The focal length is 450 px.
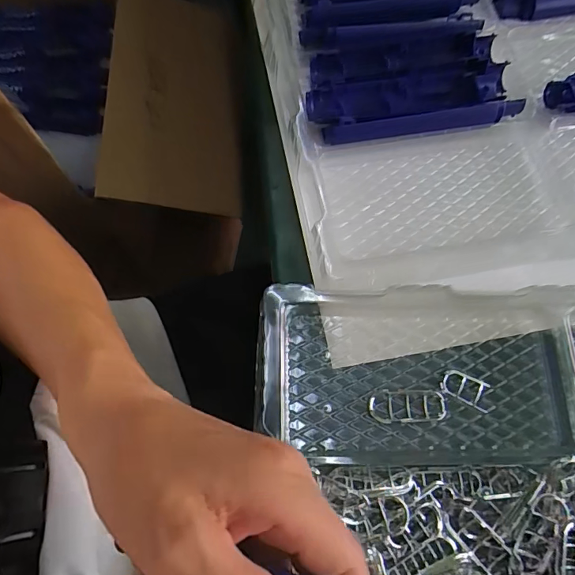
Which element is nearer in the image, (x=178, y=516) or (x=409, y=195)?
(x=178, y=516)

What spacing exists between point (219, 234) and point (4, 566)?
0.427 metres

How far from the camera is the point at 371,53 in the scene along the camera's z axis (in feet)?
1.307

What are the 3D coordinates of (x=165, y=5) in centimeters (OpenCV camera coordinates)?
(-19.3, -44.5, 70.6)

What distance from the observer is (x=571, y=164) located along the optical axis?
0.388m

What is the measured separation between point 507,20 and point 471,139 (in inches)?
5.63

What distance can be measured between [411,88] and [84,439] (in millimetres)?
366

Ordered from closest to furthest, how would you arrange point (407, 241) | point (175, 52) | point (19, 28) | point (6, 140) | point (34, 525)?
1. point (34, 525)
2. point (407, 241)
3. point (6, 140)
4. point (19, 28)
5. point (175, 52)

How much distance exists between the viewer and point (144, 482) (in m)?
0.173

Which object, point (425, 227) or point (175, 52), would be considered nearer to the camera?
point (425, 227)

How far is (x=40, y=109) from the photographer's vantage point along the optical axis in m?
0.593

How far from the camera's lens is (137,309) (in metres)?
0.481

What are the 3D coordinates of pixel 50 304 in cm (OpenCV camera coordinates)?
(-14.3, 1.0, 27.1)

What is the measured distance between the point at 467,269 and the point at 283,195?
0.164 meters

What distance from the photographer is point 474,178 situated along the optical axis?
387 mm

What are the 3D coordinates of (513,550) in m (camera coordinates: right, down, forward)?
(0.141, 0.163, 0.278)

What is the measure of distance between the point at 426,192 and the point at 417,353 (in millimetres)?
141

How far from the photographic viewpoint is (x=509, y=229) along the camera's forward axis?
368 millimetres

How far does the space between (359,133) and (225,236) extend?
282 mm

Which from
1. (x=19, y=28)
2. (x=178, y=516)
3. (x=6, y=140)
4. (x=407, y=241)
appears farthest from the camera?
(x=19, y=28)

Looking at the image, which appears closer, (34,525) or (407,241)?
(34,525)

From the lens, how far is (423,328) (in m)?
0.334

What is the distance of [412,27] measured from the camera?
41.3 cm
